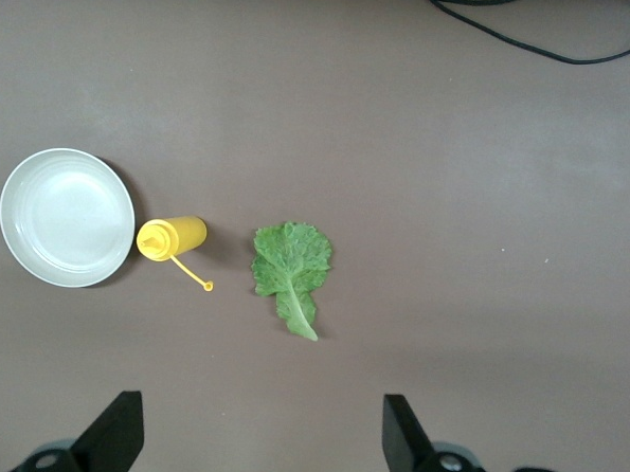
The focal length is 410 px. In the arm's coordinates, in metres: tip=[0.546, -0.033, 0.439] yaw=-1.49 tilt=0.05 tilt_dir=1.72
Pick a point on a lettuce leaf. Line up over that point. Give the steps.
Lettuce leaf: pixel (289, 266)
Spot straight below the gripper: (297, 261)
Gap right in the image ≈ -0.012 m
Gap up in the image ≈ -0.007 m
Image right, in the arm's axes = (cos(yaw), sin(yaw)) = (cos(-1.49), sin(-1.49)) = (0.081, -0.997)
Image up, in the arm's axes = (-sin(yaw), cos(yaw)) = (0.997, 0.081)
Move = gap right × image right + gap up × image up = -0.012 × (0.081, -0.997) + (-0.007) × (0.997, 0.081) = (-0.008, 0.011) m
New position = tip + move = (0.546, -0.033) + (-0.008, 0.011) = (0.538, -0.022) m
Length of the move = √((-0.008)² + 0.011²) = 0.014 m
Already lined up (within 0.02 m)? 0.014 < 0.02, so yes
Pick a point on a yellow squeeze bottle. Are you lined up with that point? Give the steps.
Yellow squeeze bottle: pixel (162, 239)
Spot straight below the gripper: (297, 261)
Gap right in the image ≈ -0.149 m
Gap up in the image ≈ 0.042 m
Image right, in the arm's axes = (cos(yaw), sin(yaw)) = (cos(-1.49), sin(-1.49)) = (0.081, -0.997)
Image up, in the arm's axes = (-sin(yaw), cos(yaw)) = (0.997, 0.081)
Move = gap right × image right + gap up × image up = -0.149 × (0.081, -0.997) + 0.042 × (0.997, 0.081) = (0.030, 0.152) m
New position = tip + move = (0.546, -0.033) + (0.030, 0.152) = (0.576, 0.119) m
Length of the move = √(0.030² + 0.152²) = 0.155 m
Lined up (within 0.02 m)? 0.155 ≥ 0.02, so no
